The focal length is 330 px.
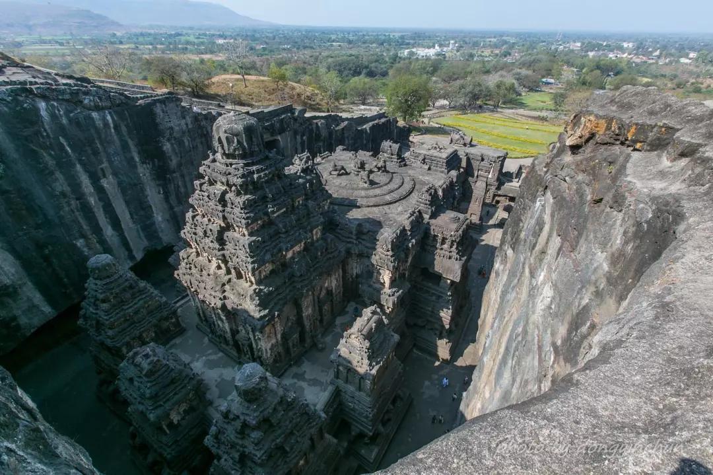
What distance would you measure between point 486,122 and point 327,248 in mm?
65429

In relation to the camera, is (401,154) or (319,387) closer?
(319,387)

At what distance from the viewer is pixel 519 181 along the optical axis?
33.7 m

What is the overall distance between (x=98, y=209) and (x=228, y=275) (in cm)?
1378

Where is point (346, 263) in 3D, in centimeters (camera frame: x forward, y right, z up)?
(1794, -51, -141)

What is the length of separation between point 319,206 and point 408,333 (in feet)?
29.0

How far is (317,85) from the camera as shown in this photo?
2960 inches

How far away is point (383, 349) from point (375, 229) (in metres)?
6.17

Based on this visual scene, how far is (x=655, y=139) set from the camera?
7.74 meters

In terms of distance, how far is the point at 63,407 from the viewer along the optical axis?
16500 mm

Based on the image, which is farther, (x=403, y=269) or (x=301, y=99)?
(x=301, y=99)

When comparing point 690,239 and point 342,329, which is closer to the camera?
point 690,239

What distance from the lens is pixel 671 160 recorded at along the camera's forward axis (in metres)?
7.07

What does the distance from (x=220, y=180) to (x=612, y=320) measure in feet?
41.9

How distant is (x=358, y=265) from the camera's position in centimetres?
1777

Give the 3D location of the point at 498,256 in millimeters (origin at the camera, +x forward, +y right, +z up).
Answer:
(18172, 7683, -1039)

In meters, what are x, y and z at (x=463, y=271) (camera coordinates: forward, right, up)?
(17.97, 5.72, -1.81)

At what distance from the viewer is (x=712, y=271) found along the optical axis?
4656mm

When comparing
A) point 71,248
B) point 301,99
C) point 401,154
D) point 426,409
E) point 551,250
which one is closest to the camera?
point 551,250

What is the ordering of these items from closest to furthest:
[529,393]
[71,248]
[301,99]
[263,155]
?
[529,393]
[263,155]
[71,248]
[301,99]

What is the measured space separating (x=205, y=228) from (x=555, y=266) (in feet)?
42.1

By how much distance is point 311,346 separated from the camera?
1656 centimetres

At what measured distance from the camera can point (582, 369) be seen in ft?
13.8
